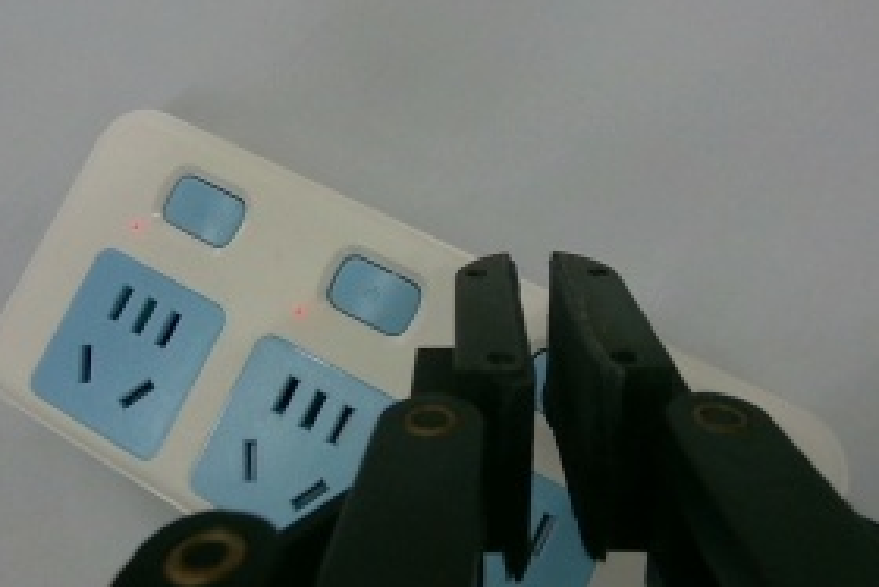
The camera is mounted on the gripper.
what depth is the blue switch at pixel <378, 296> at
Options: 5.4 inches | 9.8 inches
5.4 inches
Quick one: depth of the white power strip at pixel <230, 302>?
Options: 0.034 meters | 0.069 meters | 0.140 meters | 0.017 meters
0.140 meters
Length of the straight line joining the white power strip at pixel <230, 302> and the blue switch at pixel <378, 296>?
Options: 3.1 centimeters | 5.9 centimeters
3.1 centimeters
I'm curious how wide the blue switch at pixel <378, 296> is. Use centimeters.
1.1 centimeters
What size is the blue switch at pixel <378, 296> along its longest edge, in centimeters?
1.8 centimeters
